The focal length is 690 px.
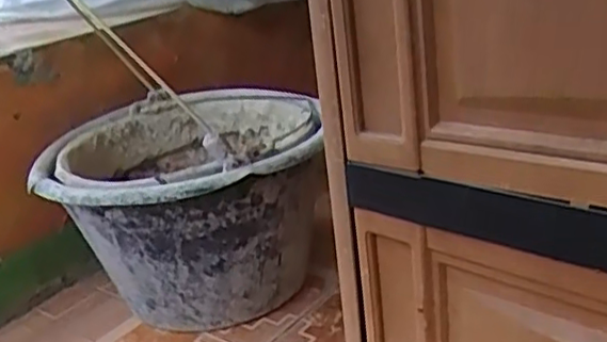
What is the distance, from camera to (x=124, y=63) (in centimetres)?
80.2

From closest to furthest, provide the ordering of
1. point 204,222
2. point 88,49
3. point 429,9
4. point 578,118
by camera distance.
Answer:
point 578,118
point 429,9
point 204,222
point 88,49

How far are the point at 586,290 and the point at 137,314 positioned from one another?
505 mm

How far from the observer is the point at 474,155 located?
365 mm

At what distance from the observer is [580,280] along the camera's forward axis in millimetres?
349

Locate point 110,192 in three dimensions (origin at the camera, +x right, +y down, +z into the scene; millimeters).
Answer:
(-167, 19, 604)

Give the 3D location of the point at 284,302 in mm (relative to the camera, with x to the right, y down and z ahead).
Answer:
(-20, 138, 728)

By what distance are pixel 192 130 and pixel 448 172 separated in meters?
0.500

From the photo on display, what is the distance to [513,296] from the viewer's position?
387 mm

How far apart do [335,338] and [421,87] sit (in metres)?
0.375

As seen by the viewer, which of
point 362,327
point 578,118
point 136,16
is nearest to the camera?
point 578,118

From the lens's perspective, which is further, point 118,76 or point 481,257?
point 118,76

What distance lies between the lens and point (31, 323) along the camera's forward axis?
0.760 meters

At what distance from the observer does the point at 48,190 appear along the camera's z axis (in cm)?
63.7

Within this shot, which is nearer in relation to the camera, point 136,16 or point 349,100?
point 349,100

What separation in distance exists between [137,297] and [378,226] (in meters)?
0.358

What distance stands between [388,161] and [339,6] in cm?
9.4

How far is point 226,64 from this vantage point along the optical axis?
94.9 centimetres

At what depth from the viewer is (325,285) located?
2.510ft

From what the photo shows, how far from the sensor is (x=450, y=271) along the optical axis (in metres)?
0.411

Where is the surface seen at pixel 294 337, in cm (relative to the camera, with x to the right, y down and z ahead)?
(-0.8, 16.6, 68.6)

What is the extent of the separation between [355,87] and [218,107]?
46.2cm

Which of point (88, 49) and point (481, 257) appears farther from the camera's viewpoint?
point (88, 49)
